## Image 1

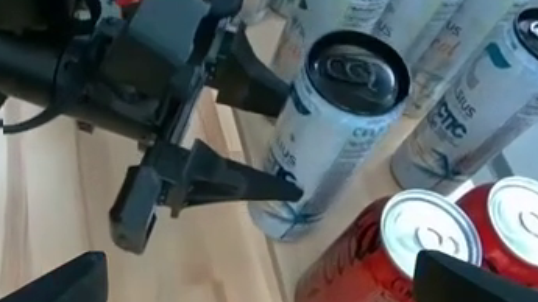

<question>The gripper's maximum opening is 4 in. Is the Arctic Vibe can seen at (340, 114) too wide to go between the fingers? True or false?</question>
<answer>false</answer>
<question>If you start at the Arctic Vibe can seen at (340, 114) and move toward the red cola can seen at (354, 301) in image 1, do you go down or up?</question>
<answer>down</answer>
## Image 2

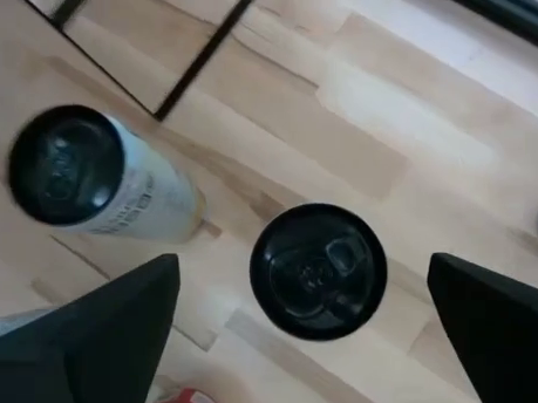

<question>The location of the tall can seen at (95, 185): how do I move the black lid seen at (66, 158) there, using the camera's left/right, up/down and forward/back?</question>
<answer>right 0.6 in, then down 0.5 in, then back 0.1 in</answer>
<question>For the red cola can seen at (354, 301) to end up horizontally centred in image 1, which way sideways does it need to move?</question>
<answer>left</answer>
